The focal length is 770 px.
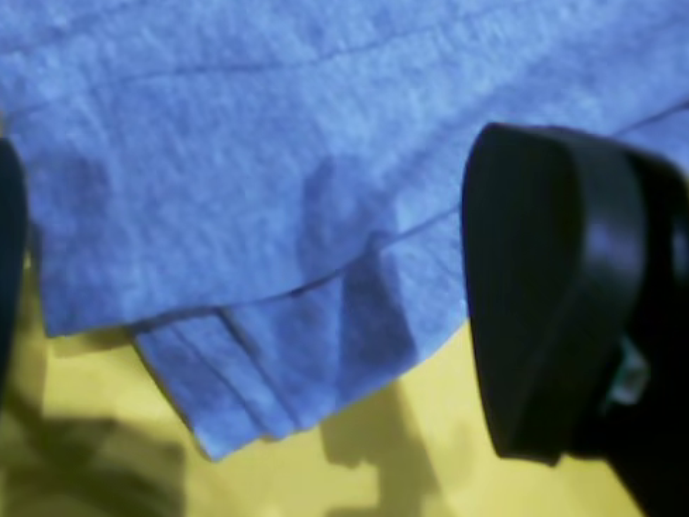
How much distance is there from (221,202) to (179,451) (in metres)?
0.057

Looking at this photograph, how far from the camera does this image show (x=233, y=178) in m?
0.175

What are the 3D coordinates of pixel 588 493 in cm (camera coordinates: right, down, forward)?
(5.7, 5.6, 19.1)

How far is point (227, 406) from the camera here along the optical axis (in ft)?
0.556

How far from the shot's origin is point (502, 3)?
0.635 ft

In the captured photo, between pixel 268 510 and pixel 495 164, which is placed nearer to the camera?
pixel 495 164

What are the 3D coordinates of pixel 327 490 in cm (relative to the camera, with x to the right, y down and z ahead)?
(-0.4, 5.2, 17.5)

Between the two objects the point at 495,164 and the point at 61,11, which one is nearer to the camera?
the point at 495,164

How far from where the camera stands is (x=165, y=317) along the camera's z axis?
16.9 cm

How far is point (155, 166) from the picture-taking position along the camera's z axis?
0.172 m

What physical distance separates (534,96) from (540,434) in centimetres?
12.5

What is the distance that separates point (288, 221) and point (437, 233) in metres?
0.036

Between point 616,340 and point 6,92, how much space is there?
5.73 inches

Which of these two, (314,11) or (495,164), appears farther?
(314,11)

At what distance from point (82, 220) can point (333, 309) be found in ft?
0.198

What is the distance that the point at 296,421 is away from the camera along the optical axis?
0.172 meters

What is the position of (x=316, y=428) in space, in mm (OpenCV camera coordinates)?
(-7, 39, 175)

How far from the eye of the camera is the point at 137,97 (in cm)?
17.3

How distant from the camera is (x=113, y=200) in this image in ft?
0.553

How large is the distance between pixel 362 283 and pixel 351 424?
3.2 cm

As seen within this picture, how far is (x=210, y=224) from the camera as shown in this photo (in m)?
0.172
